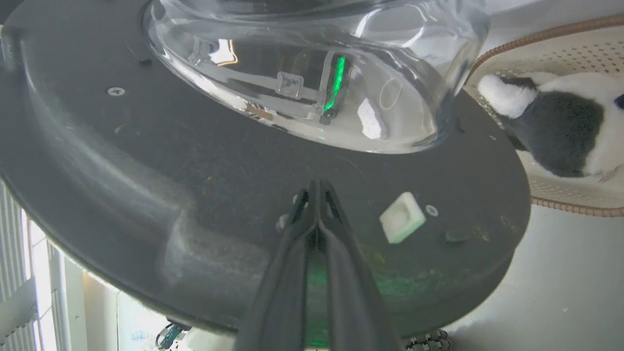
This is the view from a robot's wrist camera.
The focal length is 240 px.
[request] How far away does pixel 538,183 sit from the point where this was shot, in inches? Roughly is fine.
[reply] Roughly 16 in from the viewpoint.
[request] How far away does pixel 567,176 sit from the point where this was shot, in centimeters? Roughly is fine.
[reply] I'd say 34 cm.
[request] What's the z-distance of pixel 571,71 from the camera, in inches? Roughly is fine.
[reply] I'd estimate 14 in.
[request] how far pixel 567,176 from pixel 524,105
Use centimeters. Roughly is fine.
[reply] Best guess: 12 cm.
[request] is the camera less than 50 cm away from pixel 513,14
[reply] Yes
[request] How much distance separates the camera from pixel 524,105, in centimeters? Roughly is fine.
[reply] Somewhere near 36 cm.
